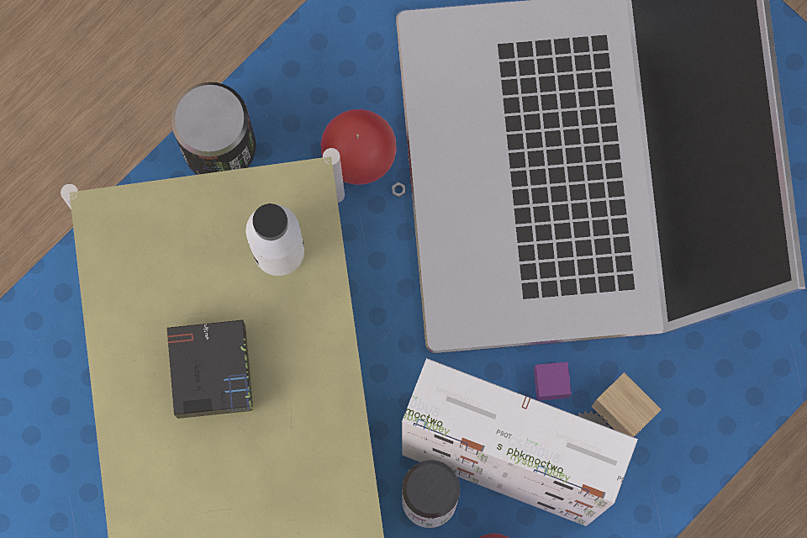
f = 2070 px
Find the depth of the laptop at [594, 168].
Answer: 2.07 meters
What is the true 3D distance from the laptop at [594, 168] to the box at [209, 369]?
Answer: 0.46 meters
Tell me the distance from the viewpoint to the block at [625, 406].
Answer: 1.98 meters
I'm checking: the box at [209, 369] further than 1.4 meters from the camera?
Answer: Yes
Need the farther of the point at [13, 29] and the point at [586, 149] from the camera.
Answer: The point at [13, 29]
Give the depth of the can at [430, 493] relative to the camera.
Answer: 1.89 meters
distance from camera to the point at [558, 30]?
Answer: 2.10 meters
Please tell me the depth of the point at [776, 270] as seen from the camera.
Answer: 1.88 meters
